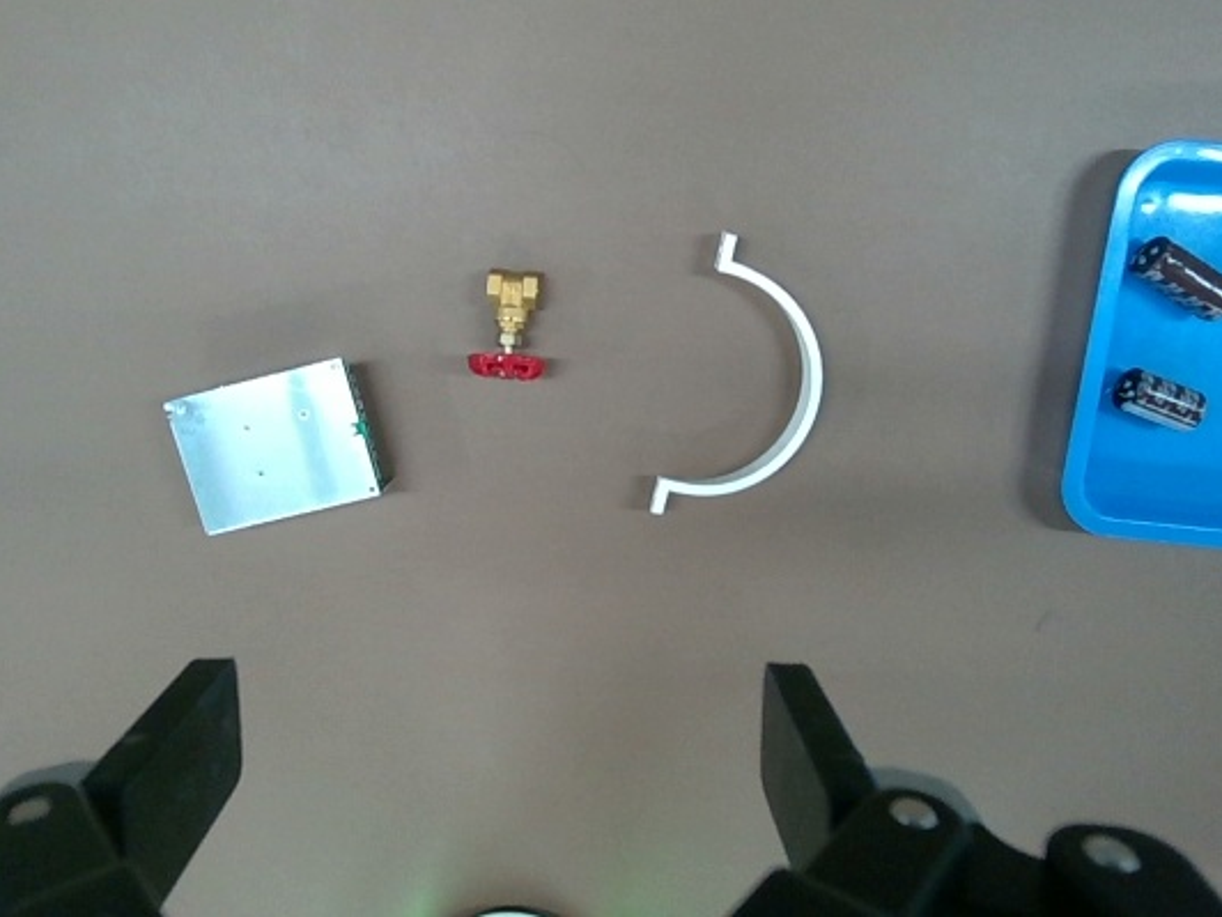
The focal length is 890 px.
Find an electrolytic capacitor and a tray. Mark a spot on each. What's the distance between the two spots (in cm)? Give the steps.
Electrolytic capacitor: pixel (1142, 394), depth ≈ 58.5 cm
Tray: pixel (1204, 486), depth ≈ 62.1 cm
Gap across the image ≈ 9.4 cm
Depth gap = 62.1 − 58.5 = 3.6 cm
Total distance = √(gap across the image² + depth gap²) = √(9.4² + 3.6²) = 10.1 cm
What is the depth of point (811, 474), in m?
0.634
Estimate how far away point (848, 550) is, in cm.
64.2
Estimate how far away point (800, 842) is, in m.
0.125
